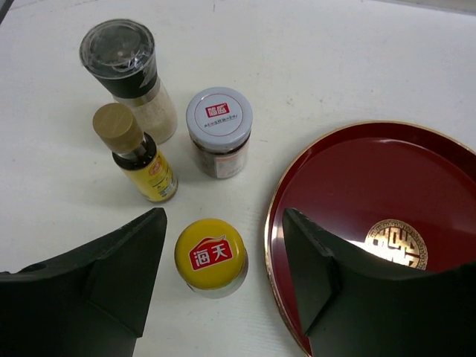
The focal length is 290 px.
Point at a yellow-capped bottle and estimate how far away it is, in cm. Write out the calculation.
Location: (136, 154)
Edges: (118, 164), (153, 140)
Span in the image = √((153 - 118)² + (164 - 140)²) = 42 px
Actual span ≈ 3.5 cm
Distance from the camera = focal length × actual span / span in the image = 290 × 3.5 / 42 = 24.2 cm
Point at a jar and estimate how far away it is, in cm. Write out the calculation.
Location: (219, 111)
Edges: (189, 132), (250, 132)
Span in the image = 250 - 189 = 61 px
Actual span ≈ 5.5 cm
Distance from the camera = focal length × actual span / span in the image = 290 × 5.5 / 61 = 26.1 cm
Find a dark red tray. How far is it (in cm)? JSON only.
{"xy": [367, 174], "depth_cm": 34.9}
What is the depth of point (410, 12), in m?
0.438
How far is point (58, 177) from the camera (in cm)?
34.0
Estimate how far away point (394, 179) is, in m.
0.348
